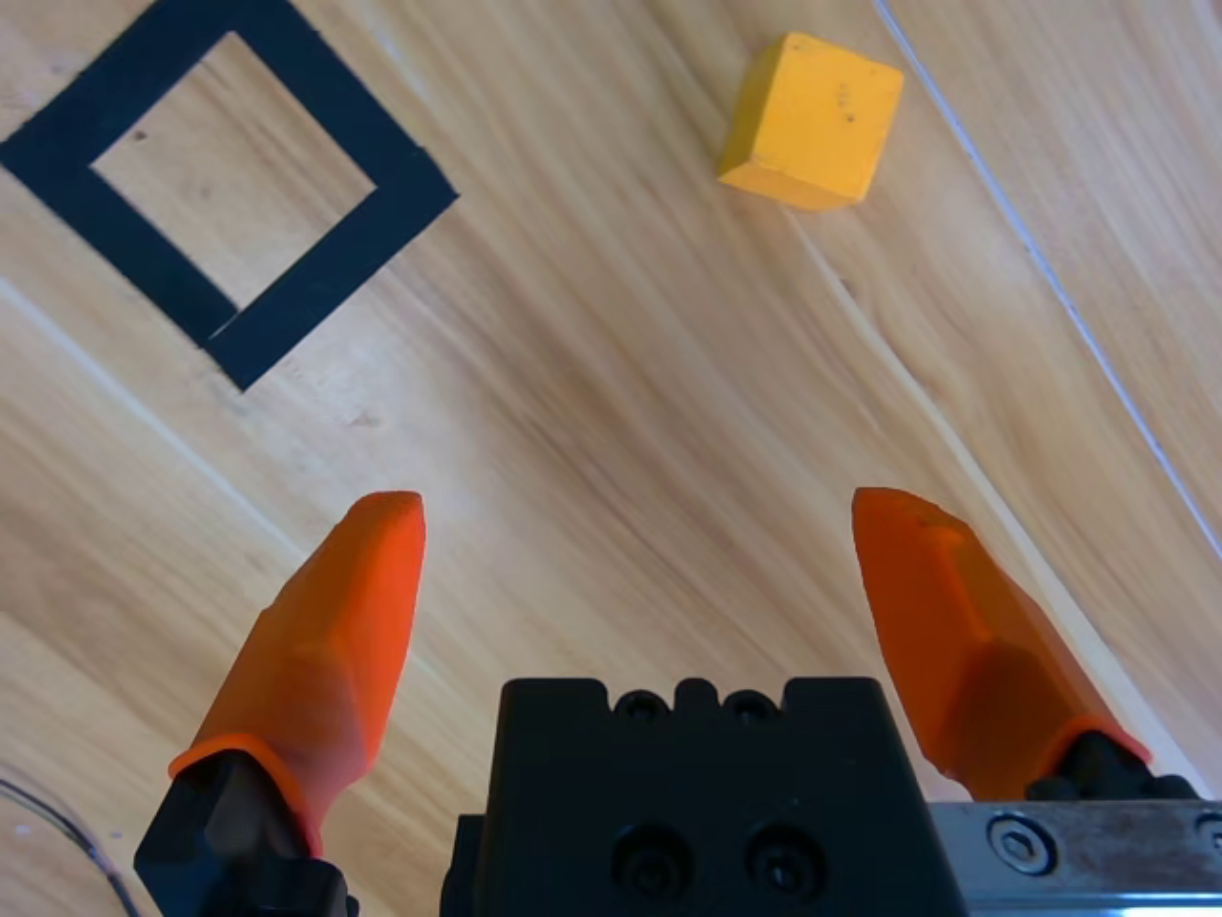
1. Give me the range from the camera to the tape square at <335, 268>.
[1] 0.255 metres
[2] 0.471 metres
1
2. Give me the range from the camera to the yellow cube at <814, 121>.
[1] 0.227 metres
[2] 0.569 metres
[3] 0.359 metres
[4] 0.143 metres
1
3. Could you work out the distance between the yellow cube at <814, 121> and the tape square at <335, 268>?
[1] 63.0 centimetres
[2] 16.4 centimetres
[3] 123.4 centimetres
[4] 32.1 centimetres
2
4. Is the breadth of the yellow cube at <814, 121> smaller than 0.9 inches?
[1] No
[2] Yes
1
